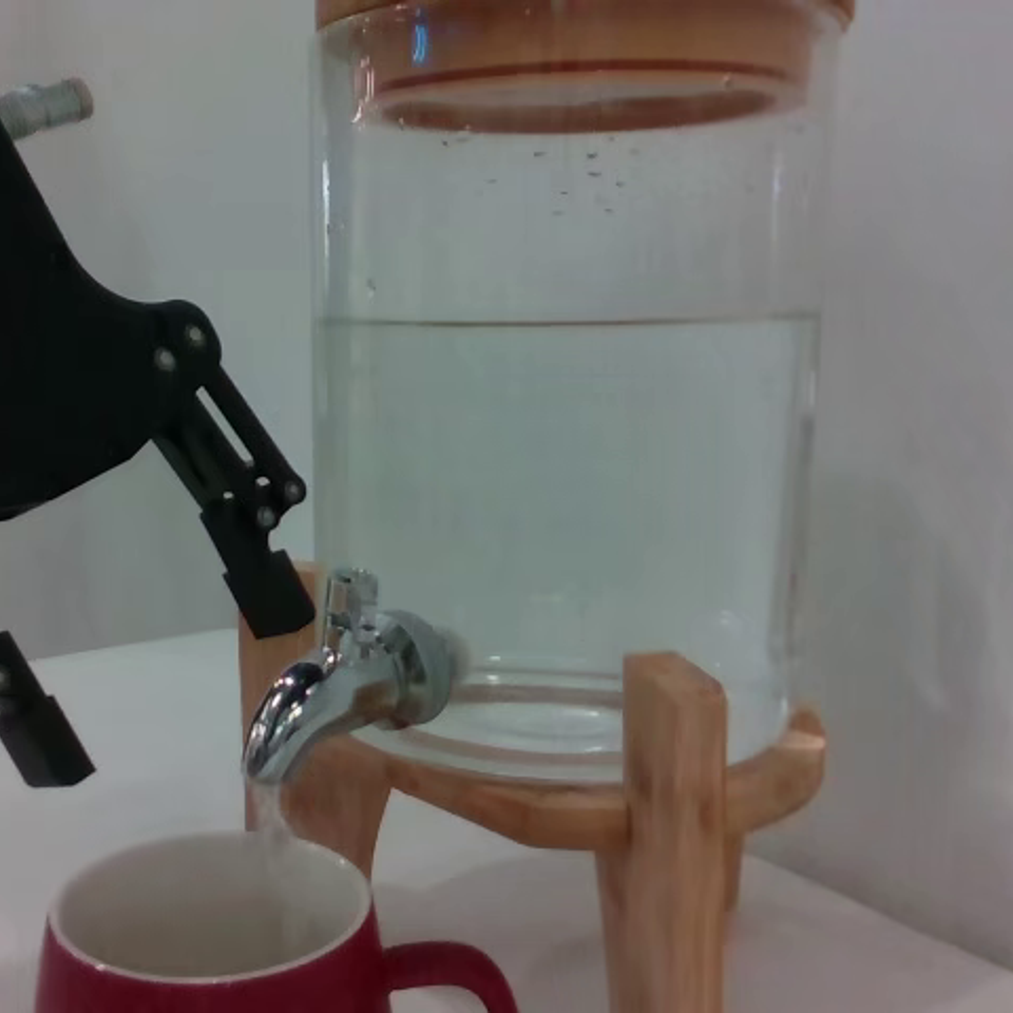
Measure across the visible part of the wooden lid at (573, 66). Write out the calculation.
True span ≈ 12.4 cm
Edge pixels: (355, 66), (809, 66)
Apparent span = 809 − 355 = 454 px
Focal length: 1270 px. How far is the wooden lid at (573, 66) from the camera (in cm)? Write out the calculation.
Depth = focal length × true span ÷ apparent span = 1270 × 12.4 ÷ 454 = 34.7 cm
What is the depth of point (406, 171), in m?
0.357
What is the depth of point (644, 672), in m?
0.341
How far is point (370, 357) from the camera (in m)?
0.372
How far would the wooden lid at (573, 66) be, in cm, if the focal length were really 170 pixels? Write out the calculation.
Depth = focal length × true span ÷ apparent span = 170 × 12.4 ÷ 454 = 4.6 cm
